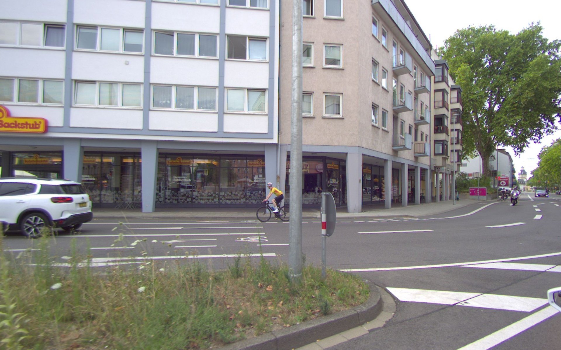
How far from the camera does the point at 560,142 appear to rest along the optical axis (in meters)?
64.5

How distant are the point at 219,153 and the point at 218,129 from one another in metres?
3.54

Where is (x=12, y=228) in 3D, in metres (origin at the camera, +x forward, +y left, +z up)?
(8.95, 8.40, -1.55)

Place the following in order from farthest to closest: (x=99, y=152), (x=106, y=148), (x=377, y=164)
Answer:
(x=377, y=164) > (x=99, y=152) > (x=106, y=148)

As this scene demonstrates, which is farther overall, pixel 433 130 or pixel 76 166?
pixel 433 130

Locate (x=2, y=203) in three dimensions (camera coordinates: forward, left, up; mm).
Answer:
(8020, 7821, -695)

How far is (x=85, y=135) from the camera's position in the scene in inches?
598

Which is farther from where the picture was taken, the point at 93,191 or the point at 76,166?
the point at 76,166

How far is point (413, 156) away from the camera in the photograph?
25.6 metres

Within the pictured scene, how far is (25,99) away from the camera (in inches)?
577

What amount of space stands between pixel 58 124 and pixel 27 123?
1.31m

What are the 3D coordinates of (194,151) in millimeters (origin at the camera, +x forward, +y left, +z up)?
(18682, 5701, 1592)

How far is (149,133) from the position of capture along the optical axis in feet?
49.6

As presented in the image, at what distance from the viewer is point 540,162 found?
242ft

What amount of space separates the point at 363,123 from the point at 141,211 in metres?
13.3

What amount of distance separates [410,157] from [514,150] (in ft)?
156

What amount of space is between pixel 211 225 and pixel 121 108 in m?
8.95

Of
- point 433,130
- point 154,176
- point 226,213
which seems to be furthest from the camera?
point 433,130

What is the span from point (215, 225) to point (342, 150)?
9166 mm

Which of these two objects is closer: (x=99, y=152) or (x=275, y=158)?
(x=275, y=158)

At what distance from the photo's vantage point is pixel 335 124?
1661cm

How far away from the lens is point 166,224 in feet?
35.7

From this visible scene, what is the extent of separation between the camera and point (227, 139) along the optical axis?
51.0 ft
